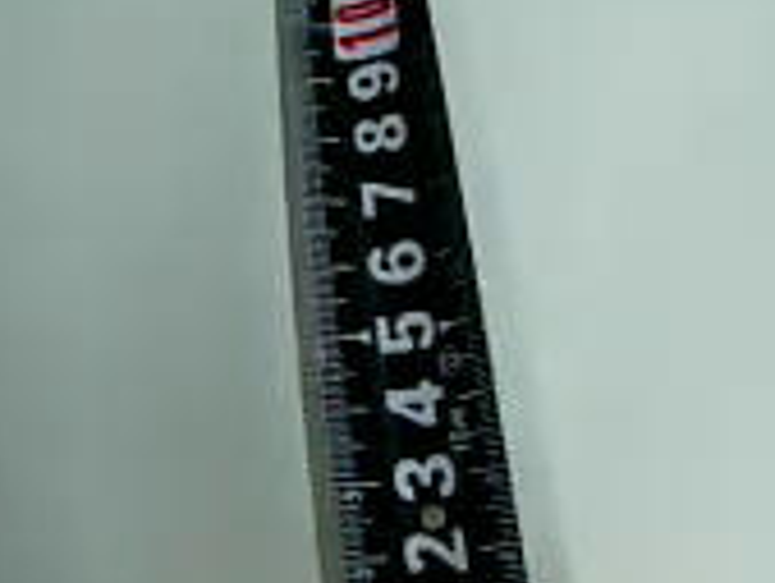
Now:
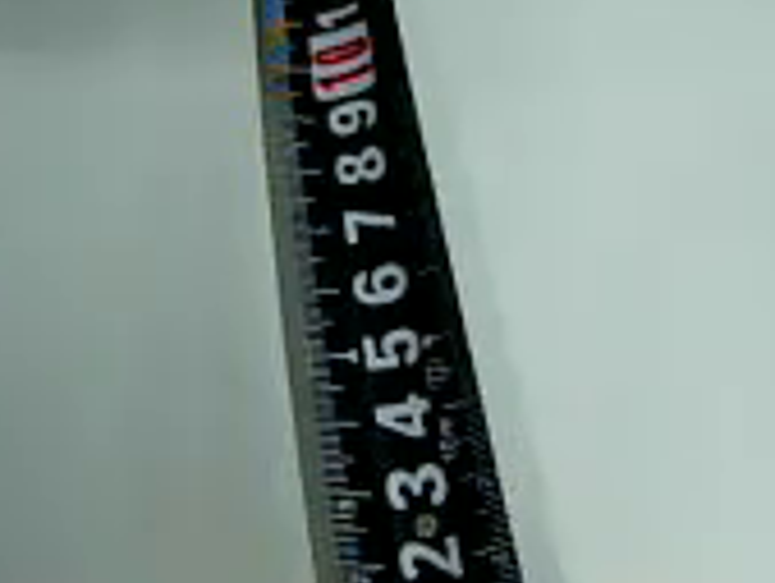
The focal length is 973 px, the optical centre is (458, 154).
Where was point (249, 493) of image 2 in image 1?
[235, 66]
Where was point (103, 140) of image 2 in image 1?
out of view
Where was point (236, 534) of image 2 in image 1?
[219, 100]
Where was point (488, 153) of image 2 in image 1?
out of view
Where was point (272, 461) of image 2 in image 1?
[257, 40]
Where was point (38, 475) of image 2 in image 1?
[50, 61]
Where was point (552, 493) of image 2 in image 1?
[501, 71]
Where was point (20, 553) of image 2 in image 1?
[25, 128]
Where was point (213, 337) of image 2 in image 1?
out of view
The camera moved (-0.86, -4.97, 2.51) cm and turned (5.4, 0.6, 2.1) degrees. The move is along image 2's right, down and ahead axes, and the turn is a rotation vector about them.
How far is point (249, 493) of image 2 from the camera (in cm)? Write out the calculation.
Same point in image 1: (235, 66)
Lens distortion: too large to triangulate
Depth ~ 13.9 cm
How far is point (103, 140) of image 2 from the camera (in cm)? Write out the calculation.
Same point in image 1: out of view, so can't triangulate
Depth ~ 16.7 cm
